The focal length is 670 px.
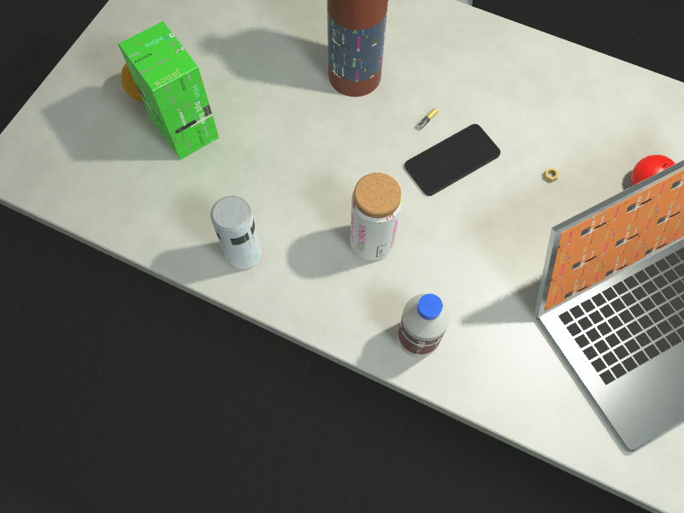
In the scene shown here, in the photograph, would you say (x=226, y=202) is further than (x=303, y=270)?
No

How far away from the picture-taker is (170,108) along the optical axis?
3.091 feet

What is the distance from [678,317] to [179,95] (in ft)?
2.503

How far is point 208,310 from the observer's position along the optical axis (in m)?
1.828

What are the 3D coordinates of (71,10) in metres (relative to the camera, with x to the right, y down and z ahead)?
(-0.906, -0.823, 2.245)

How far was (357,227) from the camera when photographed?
2.961 feet

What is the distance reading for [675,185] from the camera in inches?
33.47

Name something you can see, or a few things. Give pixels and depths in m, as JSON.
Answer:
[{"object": "jar", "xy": [374, 215], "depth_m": 0.855}, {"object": "box", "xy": [170, 89], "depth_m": 0.912}, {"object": "bottle", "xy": [422, 325], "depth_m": 0.834}, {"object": "can", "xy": [236, 232], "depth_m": 0.863}]

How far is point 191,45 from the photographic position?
1.143 metres

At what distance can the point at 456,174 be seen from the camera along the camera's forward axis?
1.035 m

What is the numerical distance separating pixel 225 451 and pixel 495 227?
1004 mm

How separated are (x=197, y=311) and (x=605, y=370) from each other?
46.68 inches

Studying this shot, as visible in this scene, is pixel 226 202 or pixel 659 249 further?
pixel 659 249

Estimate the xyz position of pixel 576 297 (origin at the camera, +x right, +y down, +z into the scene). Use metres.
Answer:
(0.333, 0.058, 0.953)

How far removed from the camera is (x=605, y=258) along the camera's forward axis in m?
0.907

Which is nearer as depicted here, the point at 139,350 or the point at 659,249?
the point at 659,249

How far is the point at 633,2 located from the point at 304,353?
163.2cm

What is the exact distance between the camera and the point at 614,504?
1635 millimetres
